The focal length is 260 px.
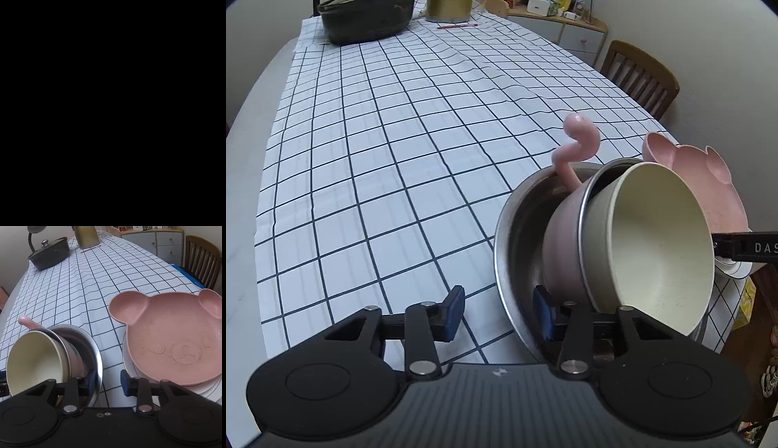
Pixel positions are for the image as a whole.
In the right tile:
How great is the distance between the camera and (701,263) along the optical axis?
13.7cm

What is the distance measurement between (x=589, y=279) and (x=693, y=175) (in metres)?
0.311

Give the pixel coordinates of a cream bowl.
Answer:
[657,241]

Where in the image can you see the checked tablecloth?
(381, 137)

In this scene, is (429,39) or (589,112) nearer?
(589,112)

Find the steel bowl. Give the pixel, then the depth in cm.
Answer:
(512, 220), 14.6 cm

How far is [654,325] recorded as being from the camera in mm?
74

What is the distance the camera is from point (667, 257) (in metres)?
0.158

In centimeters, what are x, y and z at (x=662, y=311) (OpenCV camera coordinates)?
(11.1, 5.5, 14.5)

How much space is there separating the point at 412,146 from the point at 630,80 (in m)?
1.161

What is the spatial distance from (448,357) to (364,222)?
0.128 m

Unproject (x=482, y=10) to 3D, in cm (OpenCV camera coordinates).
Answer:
(-7.2, -82.3, 69.8)

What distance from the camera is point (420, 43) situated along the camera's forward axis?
0.441 m

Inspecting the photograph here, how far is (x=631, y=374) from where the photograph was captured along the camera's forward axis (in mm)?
51

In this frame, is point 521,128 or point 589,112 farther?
point 589,112

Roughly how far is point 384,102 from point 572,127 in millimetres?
275

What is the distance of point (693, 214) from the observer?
0.143 metres

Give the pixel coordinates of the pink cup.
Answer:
(562, 241)

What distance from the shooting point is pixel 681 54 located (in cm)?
67.6

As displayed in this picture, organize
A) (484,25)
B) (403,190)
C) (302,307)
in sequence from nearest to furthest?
(302,307)
(403,190)
(484,25)

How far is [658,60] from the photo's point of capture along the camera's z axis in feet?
2.590
